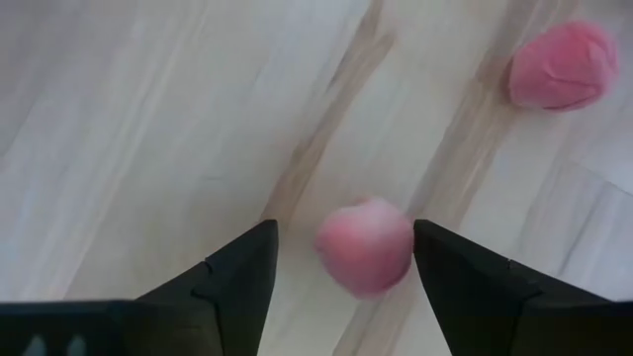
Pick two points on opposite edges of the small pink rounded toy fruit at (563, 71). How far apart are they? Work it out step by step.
Physical size ≈ 2.8 cm
Opposite edges: (559, 26), (567, 109)
Apparent size = sqrt((567 - 559)^2 + (109 - 26)^2) = 83 px
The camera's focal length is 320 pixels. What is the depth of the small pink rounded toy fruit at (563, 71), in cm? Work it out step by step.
Depth = focal length * physical size / apparent size = 320 * 2.8 / 83 = 10.8 cm
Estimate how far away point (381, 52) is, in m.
0.116
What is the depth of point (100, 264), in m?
0.108
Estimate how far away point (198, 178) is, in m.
0.110
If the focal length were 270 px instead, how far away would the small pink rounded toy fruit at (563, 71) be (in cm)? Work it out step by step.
Depth = focal length * physical size / apparent size = 270 * 2.8 / 83 = 9.1 cm
